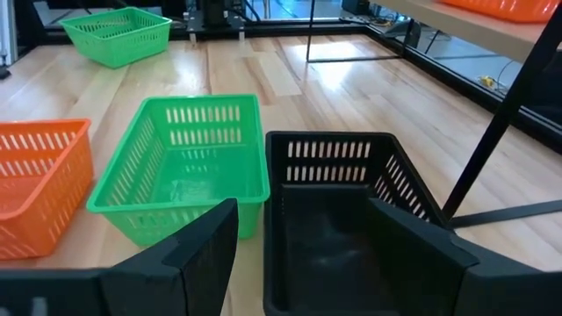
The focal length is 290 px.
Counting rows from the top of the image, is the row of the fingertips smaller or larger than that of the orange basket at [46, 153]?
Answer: Larger
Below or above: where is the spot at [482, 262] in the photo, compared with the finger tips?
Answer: Below
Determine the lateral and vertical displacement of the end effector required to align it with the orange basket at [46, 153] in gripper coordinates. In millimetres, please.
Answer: 220 millimetres left; 28 millimetres down
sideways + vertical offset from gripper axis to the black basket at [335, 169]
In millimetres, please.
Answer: 40 millimetres right; 46 millimetres down
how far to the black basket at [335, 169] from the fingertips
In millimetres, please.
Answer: Approx. 158 millimetres
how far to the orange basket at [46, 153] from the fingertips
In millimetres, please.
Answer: Approx. 262 millimetres
